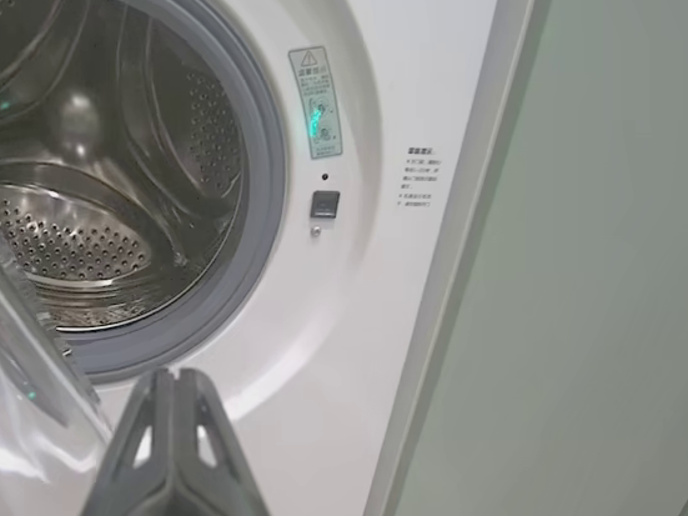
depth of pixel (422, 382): 62.5 cm.
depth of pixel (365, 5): 44.1 cm.
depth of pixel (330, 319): 54.2 cm.
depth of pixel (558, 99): 53.2 cm.
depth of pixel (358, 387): 57.8 cm.
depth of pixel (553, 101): 53.2 cm.
